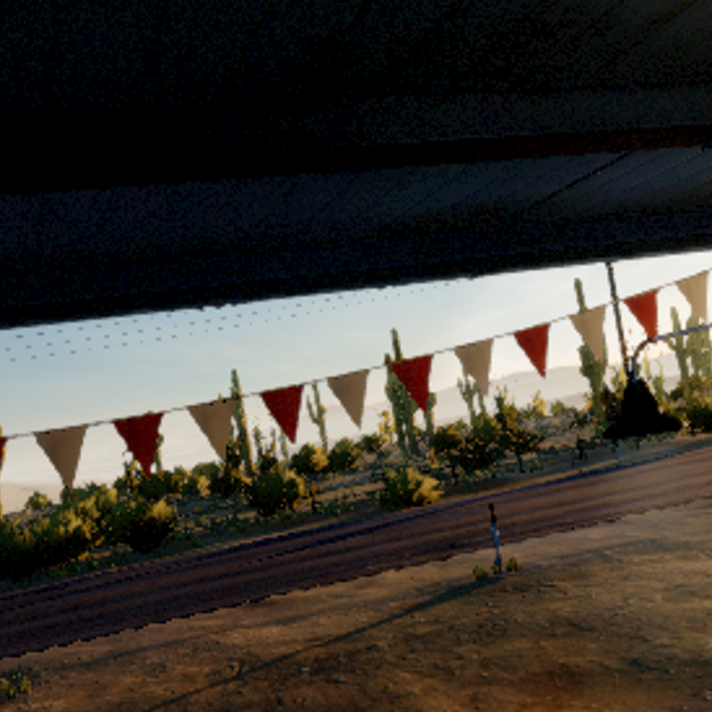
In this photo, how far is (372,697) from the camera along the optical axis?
330 inches

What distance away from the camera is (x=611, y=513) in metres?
17.3

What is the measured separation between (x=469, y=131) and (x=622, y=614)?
26.6 ft

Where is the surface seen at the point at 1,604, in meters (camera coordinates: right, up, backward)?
(-8.19, -5.70, -17.74)

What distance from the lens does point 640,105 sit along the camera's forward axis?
412 cm

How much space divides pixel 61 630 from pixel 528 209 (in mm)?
11265

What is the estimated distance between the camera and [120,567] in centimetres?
2157

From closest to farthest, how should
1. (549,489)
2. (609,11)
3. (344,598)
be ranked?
(609,11), (344,598), (549,489)

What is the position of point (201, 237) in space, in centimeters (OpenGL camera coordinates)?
(-99, 72, -518)

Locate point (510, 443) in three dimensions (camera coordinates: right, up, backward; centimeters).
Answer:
(714, -434, -4113)

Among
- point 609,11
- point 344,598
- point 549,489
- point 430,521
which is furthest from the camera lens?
point 549,489

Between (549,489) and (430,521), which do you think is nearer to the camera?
(430,521)

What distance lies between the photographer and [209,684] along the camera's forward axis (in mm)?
9440

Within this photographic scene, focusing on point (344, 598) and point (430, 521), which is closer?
point (344, 598)

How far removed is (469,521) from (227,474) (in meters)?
24.6

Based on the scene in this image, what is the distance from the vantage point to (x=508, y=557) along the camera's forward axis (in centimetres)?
1455

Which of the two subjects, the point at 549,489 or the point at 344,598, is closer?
the point at 344,598

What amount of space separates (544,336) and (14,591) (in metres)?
17.9

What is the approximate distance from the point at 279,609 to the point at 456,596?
2.83 m

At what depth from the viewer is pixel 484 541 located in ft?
52.8

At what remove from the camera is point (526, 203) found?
5.98 m

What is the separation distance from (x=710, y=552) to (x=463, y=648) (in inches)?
197

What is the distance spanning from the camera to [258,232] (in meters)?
5.32
